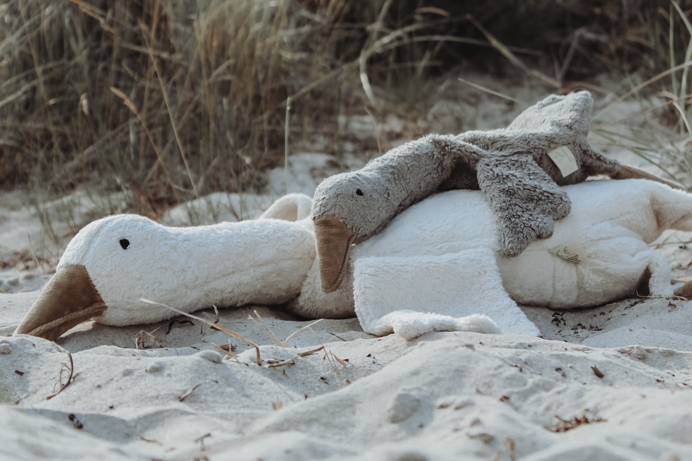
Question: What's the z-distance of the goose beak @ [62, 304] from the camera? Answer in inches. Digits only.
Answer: 30.6

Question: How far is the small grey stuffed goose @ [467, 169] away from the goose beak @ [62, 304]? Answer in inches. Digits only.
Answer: 14.6

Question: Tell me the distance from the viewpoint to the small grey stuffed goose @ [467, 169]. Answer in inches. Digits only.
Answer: 34.6

